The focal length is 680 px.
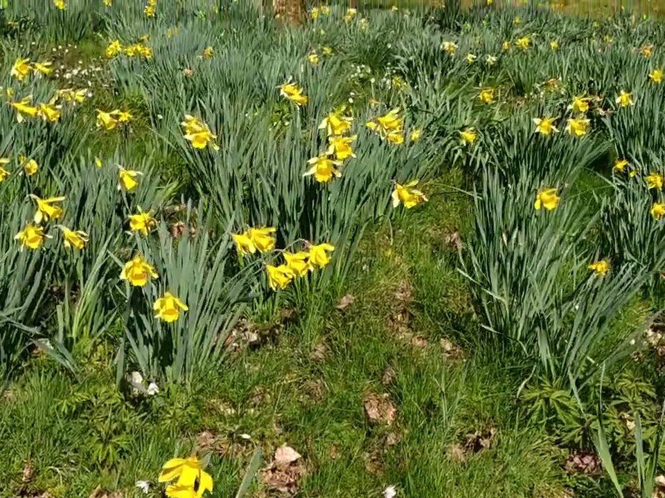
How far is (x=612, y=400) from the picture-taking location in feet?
6.76

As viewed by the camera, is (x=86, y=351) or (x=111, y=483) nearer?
(x=111, y=483)

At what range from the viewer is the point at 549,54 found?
563 centimetres

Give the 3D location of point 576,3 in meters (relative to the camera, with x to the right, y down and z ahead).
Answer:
(4.01, -4.03, 11.01)

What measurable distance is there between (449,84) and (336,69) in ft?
2.63

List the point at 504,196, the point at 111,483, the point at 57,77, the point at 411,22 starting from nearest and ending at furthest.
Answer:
the point at 111,483 < the point at 504,196 < the point at 57,77 < the point at 411,22

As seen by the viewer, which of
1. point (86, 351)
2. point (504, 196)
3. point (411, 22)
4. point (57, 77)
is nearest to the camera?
point (86, 351)

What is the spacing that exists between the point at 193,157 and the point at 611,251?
1787mm

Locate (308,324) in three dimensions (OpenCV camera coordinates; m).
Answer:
(-0.08, 0.26, 2.31)

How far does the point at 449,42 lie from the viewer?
5.31m

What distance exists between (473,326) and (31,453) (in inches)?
56.2

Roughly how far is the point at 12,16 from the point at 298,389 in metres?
5.28

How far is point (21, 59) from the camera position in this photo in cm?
326

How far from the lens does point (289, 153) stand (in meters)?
2.51

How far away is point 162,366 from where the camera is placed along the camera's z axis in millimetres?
2011

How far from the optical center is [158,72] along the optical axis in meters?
4.23

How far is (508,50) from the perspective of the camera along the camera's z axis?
6080 millimetres

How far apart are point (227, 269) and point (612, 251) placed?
1.51 m

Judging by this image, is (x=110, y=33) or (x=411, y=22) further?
(x=411, y=22)

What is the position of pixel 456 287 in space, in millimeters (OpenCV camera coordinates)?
(484, 150, 2622)

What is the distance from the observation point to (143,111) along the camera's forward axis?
14.4 feet

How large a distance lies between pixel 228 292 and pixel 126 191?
0.70 m
